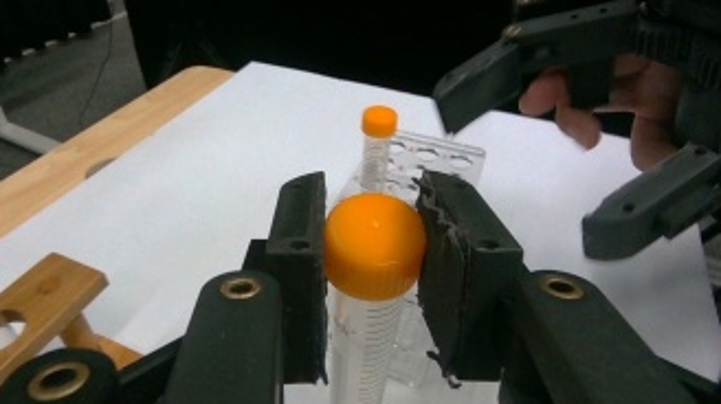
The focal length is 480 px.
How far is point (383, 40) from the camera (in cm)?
109.4
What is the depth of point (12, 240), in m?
0.37
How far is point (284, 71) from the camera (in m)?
0.61
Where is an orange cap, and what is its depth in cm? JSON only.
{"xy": [374, 229], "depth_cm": 8.5}
